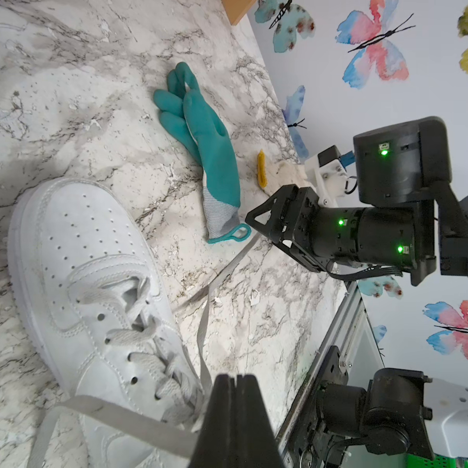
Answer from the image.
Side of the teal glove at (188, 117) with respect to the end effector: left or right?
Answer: left
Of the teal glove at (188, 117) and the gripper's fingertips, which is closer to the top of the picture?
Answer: The teal glove at (188, 117).
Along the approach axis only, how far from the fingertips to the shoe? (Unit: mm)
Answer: 52
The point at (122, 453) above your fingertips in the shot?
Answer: Nope.
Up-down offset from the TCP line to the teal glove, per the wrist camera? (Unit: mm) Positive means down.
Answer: -68
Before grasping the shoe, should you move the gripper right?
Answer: Nope.
